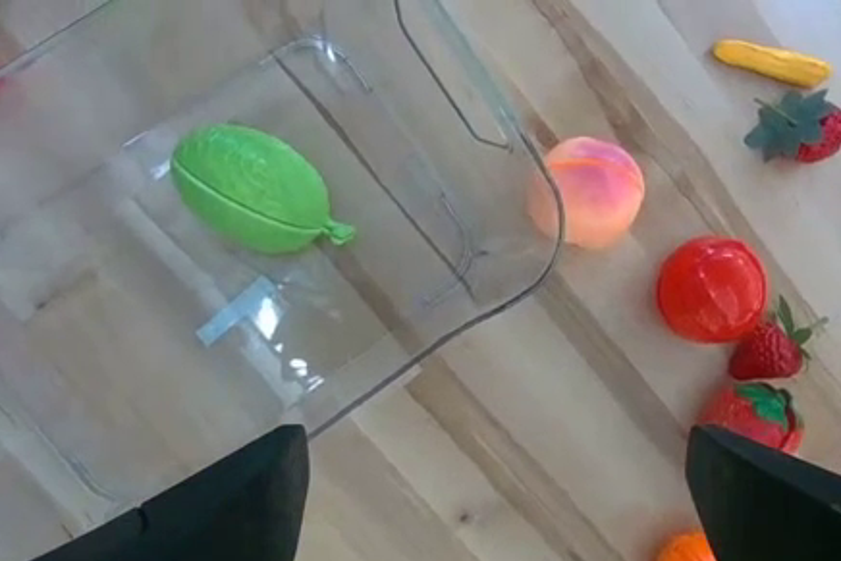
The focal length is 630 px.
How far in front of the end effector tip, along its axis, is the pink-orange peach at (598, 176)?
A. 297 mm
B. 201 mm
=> B
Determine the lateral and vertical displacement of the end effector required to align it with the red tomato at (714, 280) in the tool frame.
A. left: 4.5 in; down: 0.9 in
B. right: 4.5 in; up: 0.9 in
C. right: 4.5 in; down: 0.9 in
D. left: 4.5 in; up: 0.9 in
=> C
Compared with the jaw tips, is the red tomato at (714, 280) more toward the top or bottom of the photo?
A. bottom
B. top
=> B
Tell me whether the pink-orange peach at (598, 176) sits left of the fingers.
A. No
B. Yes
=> A
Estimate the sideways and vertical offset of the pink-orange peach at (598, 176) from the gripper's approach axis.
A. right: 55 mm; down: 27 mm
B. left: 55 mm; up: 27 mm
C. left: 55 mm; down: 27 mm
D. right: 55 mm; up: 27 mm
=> D
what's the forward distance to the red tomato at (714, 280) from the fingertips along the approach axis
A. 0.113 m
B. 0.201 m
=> B
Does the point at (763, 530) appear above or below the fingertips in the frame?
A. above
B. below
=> B
